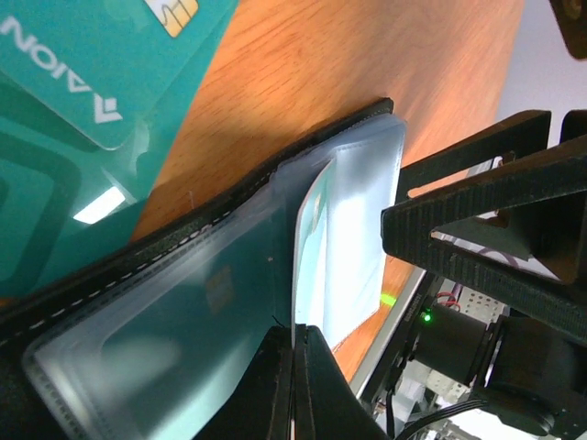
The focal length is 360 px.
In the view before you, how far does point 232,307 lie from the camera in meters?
0.09

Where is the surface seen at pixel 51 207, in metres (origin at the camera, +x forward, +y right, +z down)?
(0.057, -0.038, -0.002)

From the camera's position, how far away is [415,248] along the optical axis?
11.5cm

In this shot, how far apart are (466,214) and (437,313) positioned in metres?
0.27

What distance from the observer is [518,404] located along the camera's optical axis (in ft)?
0.91

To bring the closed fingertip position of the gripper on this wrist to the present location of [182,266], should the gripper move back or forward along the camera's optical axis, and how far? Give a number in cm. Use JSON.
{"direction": "back", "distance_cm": 1.9}

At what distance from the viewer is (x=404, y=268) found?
0.29 meters

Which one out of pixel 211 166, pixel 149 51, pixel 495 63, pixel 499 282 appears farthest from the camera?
pixel 495 63

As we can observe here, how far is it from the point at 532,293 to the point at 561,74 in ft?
1.41

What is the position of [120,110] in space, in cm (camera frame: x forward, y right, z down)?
(6.0, -2.9, -1.8)

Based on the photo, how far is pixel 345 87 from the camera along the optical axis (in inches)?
4.75

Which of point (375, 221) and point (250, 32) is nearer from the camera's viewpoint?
point (250, 32)

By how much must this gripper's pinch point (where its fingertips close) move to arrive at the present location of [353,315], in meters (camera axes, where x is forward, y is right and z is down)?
(0.064, 0.027, 0.010)

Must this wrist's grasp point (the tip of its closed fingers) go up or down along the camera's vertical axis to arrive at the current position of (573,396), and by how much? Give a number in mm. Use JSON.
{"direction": "down", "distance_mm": 98}

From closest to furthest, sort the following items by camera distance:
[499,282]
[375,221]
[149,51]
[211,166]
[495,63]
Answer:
[149,51] < [211,166] < [499,282] < [375,221] < [495,63]

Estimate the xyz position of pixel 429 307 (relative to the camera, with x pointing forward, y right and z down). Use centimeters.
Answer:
(34.8, 13.5, 8.8)

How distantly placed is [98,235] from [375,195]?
10.0 cm

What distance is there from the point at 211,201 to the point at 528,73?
1.595 ft

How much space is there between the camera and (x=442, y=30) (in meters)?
0.18

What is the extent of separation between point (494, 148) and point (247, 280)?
0.408ft

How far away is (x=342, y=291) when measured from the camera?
0.468 feet

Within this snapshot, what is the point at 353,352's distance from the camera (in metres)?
0.25

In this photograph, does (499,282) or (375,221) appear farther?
(375,221)

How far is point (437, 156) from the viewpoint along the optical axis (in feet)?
0.52

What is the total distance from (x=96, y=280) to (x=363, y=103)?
0.358ft

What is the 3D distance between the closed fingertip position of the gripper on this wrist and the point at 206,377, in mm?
24

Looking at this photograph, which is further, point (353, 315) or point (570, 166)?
point (353, 315)
